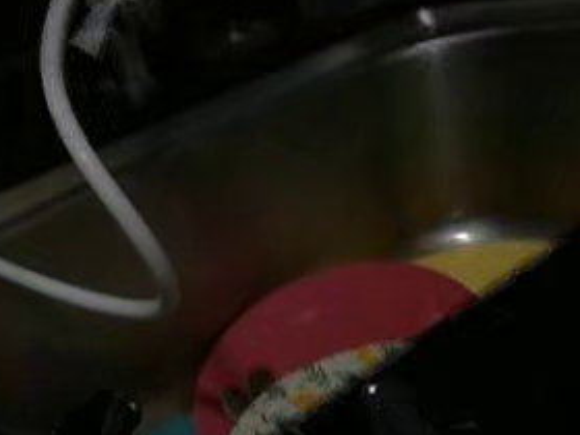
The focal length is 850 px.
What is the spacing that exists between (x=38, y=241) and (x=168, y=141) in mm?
125

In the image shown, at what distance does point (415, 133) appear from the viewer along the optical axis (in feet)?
2.385

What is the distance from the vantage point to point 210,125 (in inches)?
25.11

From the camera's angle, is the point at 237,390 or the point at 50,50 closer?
the point at 50,50

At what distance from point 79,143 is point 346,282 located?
302 mm

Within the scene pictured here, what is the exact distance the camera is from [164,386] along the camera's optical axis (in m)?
0.626

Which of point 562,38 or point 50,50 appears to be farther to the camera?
point 562,38

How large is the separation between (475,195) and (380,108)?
112 millimetres

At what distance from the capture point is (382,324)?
0.620 m

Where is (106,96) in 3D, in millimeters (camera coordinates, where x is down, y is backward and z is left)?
(-95, -660, 145)

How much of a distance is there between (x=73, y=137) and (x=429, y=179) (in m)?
0.395

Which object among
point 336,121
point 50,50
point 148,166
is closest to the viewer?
point 50,50

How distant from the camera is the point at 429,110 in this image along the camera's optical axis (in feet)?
2.379

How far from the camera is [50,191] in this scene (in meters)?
0.566

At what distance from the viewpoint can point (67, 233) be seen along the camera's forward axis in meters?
0.568

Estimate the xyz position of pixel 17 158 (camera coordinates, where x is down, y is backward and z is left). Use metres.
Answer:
(-0.042, -0.583, 0.193)

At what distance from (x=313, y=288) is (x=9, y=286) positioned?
0.246 metres

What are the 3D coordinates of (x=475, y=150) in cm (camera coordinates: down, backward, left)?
(-5.4, -72.9, -15.0)

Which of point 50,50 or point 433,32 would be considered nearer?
point 50,50

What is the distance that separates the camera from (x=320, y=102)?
68.4 centimetres

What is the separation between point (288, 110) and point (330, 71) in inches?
2.16

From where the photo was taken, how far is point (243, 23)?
0.734m

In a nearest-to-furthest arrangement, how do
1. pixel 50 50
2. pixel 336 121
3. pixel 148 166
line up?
pixel 50 50 → pixel 148 166 → pixel 336 121
